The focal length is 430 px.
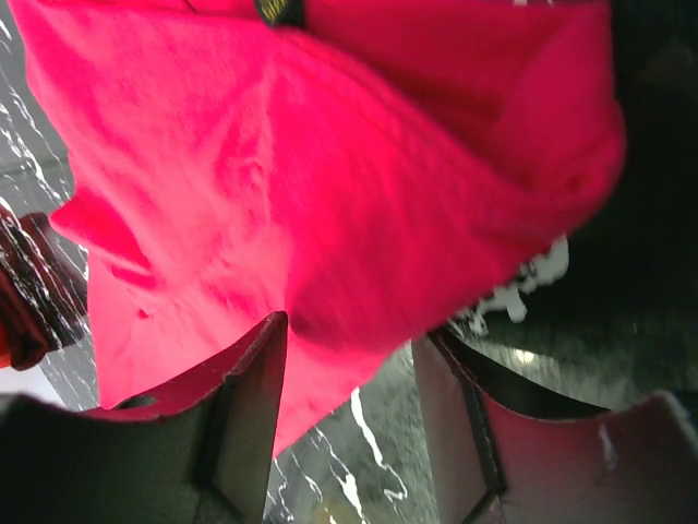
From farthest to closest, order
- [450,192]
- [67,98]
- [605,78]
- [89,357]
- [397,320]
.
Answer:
[89,357], [67,98], [397,320], [450,192], [605,78]

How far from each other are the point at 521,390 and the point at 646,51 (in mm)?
71

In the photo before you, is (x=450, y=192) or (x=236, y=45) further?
(x=236, y=45)

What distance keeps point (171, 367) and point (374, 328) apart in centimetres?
20.1

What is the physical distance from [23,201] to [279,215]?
339mm

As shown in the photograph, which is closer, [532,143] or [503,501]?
[503,501]

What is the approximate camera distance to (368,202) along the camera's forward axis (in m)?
0.124

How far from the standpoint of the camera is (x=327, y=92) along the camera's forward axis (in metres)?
0.120

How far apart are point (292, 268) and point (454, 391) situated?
8.1cm

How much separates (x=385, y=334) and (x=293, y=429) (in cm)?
10.9

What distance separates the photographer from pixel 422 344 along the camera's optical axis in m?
0.130

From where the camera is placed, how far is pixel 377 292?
0.437ft

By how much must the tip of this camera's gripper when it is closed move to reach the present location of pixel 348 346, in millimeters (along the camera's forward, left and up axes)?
(2, 0, -9)

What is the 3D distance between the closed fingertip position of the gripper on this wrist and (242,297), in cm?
6.5

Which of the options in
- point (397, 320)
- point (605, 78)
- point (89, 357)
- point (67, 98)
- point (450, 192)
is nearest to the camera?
point (605, 78)

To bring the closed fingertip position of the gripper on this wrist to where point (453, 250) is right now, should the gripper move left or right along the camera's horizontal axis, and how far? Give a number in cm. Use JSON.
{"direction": "right", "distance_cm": 2.8}

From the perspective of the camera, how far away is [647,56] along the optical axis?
8.3cm

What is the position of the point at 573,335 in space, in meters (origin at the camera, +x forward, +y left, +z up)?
(0.118, -0.061, -0.019)

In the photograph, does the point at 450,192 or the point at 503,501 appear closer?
the point at 503,501

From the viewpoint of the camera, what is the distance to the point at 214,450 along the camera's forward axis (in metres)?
0.073

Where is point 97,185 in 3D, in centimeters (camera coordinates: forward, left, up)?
(22.1, 13.4, 4.3)

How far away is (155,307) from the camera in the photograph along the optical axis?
0.251m

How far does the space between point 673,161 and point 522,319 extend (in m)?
0.056

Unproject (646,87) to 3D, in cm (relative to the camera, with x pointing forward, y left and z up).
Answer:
(8.6, -5.9, 3.6)

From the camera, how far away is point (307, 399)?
0.652 ft

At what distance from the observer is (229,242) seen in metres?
0.184

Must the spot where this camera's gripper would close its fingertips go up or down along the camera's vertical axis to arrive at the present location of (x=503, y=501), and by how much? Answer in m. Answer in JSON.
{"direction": "down", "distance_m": 0.017}
